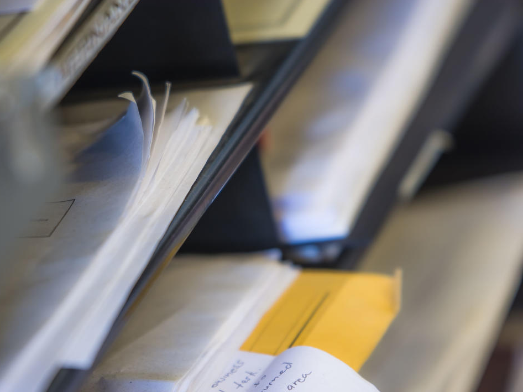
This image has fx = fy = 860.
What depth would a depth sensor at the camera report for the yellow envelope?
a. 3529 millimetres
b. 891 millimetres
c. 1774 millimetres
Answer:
b. 891 millimetres
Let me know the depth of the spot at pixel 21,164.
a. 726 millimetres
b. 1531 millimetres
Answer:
a. 726 millimetres
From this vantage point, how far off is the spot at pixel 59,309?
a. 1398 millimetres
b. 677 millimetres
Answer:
b. 677 millimetres
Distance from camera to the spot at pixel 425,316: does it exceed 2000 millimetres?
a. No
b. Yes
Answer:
a. No
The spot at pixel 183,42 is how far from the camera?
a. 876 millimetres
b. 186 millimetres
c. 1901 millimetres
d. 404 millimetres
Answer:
a. 876 millimetres
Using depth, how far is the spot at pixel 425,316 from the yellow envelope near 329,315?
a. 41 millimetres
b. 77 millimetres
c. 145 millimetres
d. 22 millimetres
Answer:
c. 145 millimetres
